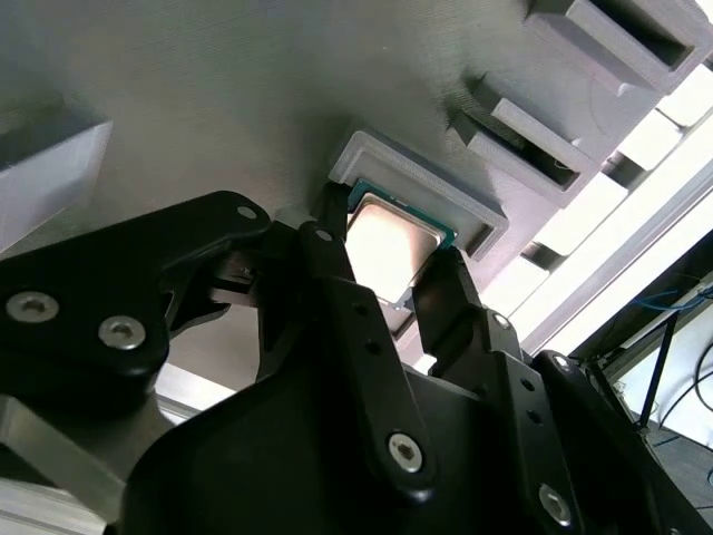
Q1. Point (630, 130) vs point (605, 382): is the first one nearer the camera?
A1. Yes

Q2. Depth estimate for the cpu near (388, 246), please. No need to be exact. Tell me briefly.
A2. It's roughly 0.14 m from the lens.

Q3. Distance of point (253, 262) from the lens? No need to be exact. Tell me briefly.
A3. The camera is 0.11 m from point (253, 262).

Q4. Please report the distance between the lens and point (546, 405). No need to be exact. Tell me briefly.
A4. 0.09 m.

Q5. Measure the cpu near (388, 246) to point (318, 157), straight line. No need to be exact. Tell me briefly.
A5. Around 0.04 m.

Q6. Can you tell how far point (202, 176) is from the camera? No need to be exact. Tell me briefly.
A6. I'd estimate 0.15 m.

